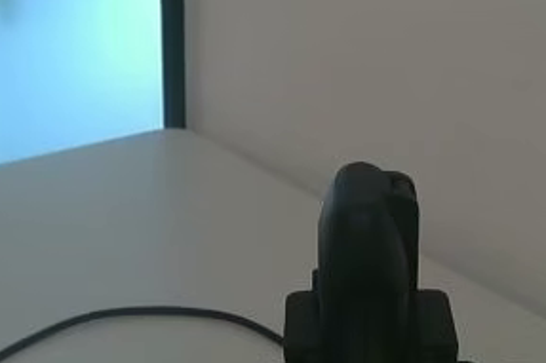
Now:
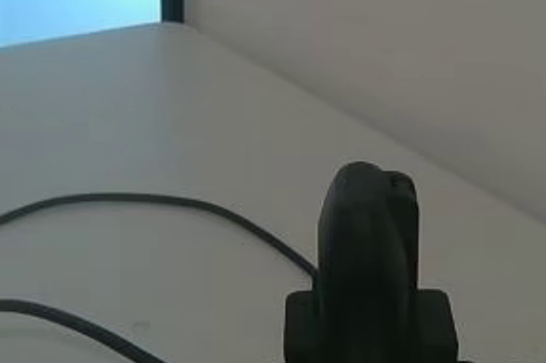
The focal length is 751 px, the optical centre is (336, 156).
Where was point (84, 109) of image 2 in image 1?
[99, 221]
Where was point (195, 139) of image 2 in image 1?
[207, 248]
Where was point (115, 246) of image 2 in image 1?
[142, 361]
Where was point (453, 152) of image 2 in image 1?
[452, 250]
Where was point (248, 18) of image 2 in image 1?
[248, 123]
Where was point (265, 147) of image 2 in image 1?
[274, 253]
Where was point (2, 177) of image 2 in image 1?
[28, 296]
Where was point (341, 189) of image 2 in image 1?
on the gripper
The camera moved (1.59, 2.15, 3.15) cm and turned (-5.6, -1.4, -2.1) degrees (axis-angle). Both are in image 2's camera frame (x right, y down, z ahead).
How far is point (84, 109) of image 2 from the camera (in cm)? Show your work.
In image 1: (99, 221)
Lens distortion: small
Corrected for the turn = (99, 221) rotated by (5.6, 1.4, 2.1) degrees = (119, 139)
Parallax in x = 119 - 84 = 35 px
Pixels from centre = 119 - 336 = -217 px
Depth = (focal length · move right - pixels from centre · move ahead) / parallax = (751 · 1.59 - (-217) · 3.15) / 35 = (1194.09 - (-683.55)) / 35 = 1877.64 / 35 = 53.6 cm
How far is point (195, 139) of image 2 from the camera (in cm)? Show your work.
In image 1: (207, 248)
Lens distortion: small
Corrected for the turn = (207, 248) rotated by (5.6, 1.4, 2.1) degrees = (225, 170)
Parallax in y = 170 - 139 = 31 px
Pixels from centre = 170 - 156 = 14 px
Depth = (focal length · move down - pixels from centre · move ahead) / parallax = (751 · 2.15 - 14 · 3.15) / 31 = (1614.65 - 44.1) / 31 = 1570.55 / 31 = 50.7 cm
